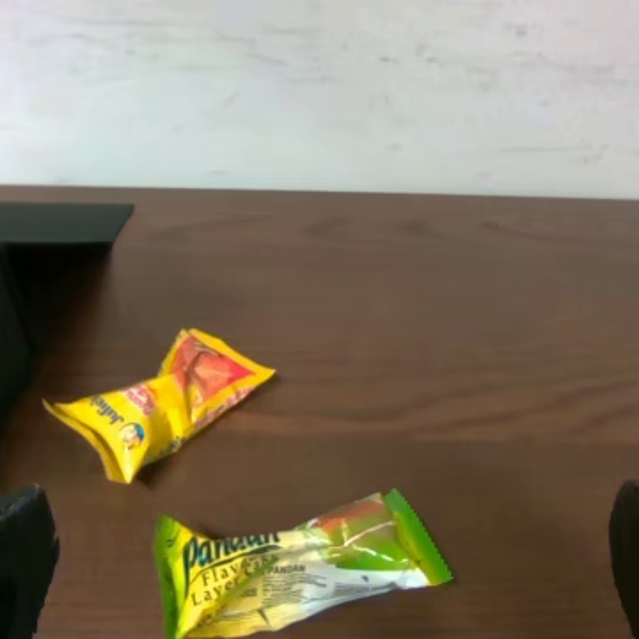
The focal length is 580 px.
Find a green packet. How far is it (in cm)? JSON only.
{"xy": [251, 583], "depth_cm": 23.1}
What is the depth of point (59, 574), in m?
0.26
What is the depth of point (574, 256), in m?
0.51
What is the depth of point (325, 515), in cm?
26.9
